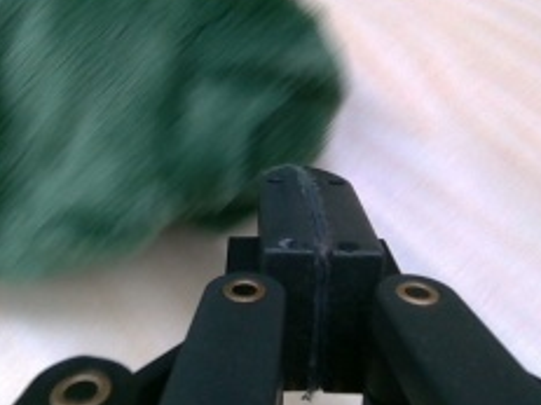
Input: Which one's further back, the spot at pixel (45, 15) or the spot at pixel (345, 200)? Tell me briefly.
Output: The spot at pixel (45, 15) is the more distant one.
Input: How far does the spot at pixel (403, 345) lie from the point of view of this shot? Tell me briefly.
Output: It's 6.3cm away.
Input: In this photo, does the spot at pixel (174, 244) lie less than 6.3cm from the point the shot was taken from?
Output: No.
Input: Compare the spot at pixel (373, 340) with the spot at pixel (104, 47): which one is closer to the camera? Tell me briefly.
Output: The nearer one is the spot at pixel (373, 340).
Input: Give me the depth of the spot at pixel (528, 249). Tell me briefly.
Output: It's roughly 14.2cm from the lens.
